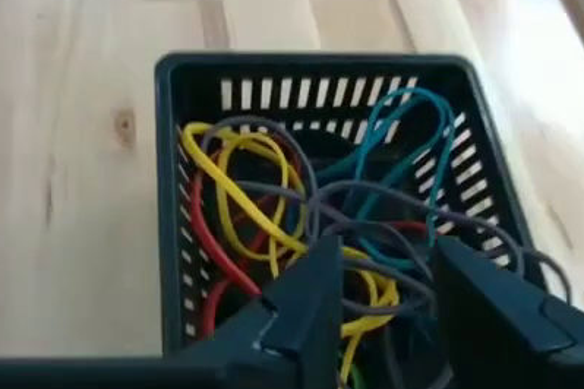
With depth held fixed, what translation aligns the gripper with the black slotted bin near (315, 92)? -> 25 millimeters to the left, 24 millimeters up.
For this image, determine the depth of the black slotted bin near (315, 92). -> 174 millimeters.
